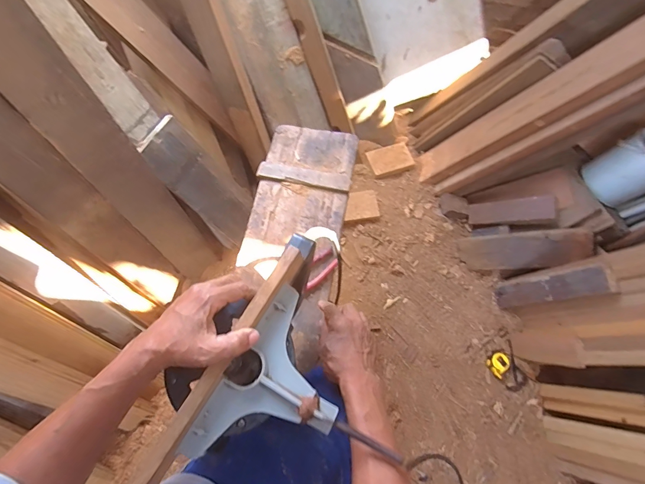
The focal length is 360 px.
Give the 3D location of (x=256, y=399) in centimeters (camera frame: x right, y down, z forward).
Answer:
(-7.6, 18.0, 41.1)

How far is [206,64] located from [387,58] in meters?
0.654

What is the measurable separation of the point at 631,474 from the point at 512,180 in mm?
862

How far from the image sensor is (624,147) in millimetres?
1037

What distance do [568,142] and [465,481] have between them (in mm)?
1041

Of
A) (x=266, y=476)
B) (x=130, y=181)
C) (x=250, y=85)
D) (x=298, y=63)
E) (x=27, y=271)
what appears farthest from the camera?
(x=298, y=63)

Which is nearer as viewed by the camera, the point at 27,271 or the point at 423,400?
the point at 27,271

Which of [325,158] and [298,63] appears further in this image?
[298,63]

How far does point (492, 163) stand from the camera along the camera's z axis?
1.159 meters

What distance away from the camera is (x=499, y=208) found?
125.6 centimetres

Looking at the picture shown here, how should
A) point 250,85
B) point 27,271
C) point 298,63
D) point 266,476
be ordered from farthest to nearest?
point 298,63, point 250,85, point 27,271, point 266,476

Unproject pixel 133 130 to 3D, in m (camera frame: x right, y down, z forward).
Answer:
(-0.434, -0.257, 0.825)

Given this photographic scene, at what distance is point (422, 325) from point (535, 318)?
1.174 ft

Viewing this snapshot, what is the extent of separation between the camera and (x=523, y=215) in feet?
3.943

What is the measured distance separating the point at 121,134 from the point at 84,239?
0.259m

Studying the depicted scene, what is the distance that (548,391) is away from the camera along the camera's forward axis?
1.148 m

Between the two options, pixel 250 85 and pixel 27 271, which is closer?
pixel 27 271

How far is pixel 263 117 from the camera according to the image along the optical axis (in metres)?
1.041

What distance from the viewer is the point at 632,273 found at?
35.98 inches

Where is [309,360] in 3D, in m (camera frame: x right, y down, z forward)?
(-0.022, 0.207, 0.629)

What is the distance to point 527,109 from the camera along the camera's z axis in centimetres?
104.6

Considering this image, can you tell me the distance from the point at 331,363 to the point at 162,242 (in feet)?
2.141

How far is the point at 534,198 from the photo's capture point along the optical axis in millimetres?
1186
